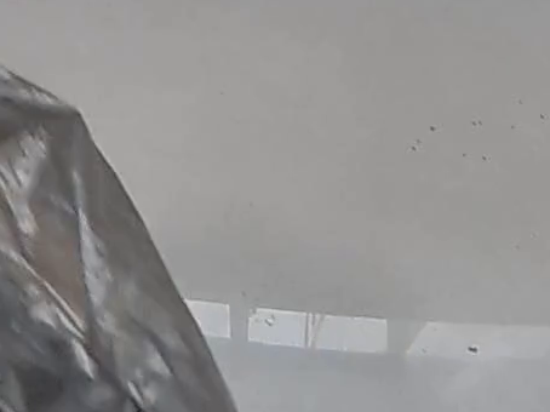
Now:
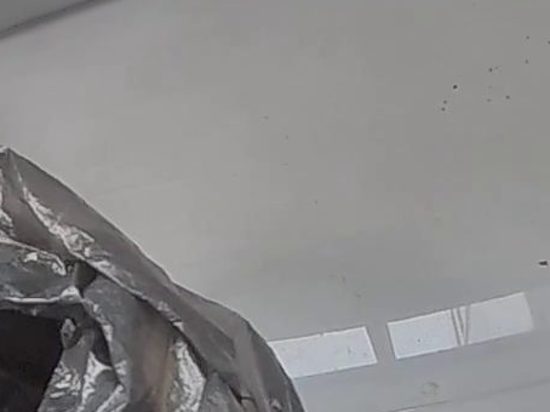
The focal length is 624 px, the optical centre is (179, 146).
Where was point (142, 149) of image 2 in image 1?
[77, 84]
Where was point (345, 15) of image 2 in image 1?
[338, 10]
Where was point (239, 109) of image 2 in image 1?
[196, 74]
